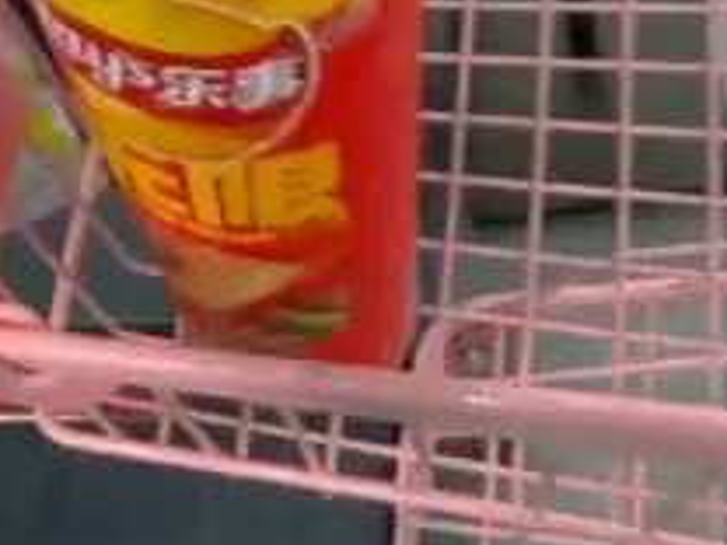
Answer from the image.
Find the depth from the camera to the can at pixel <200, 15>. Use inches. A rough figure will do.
approx. 6 in

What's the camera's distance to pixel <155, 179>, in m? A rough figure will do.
approx. 0.21 m

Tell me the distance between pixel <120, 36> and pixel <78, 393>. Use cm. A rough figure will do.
approx. 8 cm

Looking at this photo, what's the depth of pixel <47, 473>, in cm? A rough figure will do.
approx. 86 cm

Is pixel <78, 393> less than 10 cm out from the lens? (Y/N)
N

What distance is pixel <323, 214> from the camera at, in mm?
approx. 218 mm

